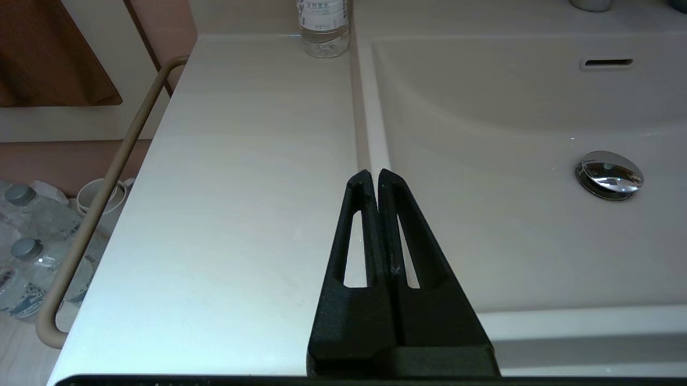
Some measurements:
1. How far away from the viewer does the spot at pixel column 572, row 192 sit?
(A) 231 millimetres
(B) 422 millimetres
B
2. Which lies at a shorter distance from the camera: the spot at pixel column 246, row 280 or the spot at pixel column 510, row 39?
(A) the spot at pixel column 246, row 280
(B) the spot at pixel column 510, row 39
A
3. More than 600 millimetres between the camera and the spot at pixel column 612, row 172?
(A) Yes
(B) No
B
